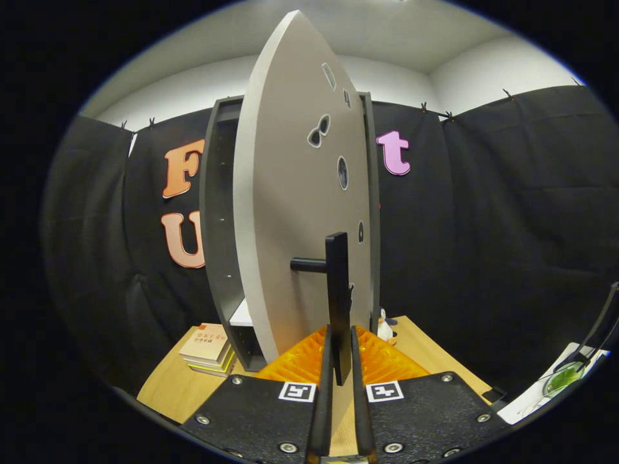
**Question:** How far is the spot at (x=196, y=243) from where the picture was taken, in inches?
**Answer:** It's 37.1in away.

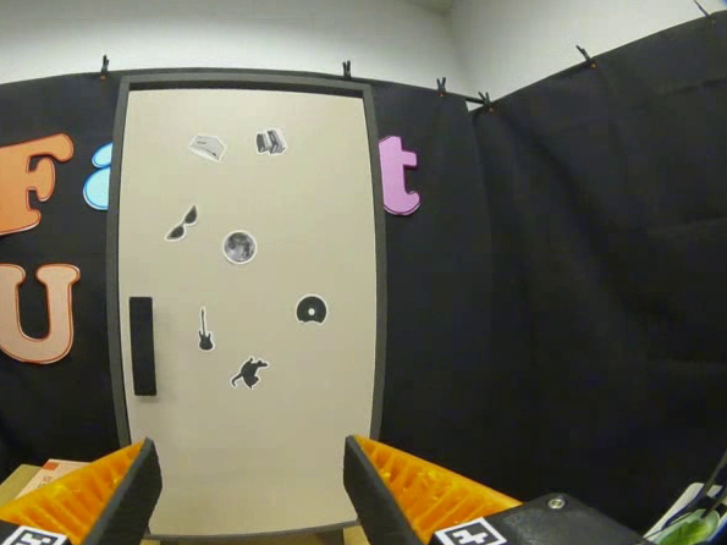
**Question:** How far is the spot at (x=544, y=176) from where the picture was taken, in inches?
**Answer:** It's 48.7in away.

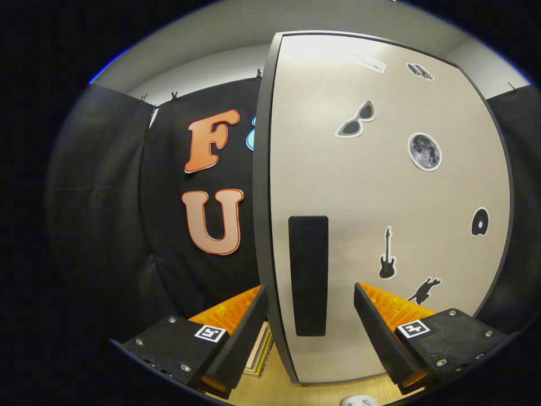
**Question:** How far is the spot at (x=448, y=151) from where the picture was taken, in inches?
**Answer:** It's 5.3in away.

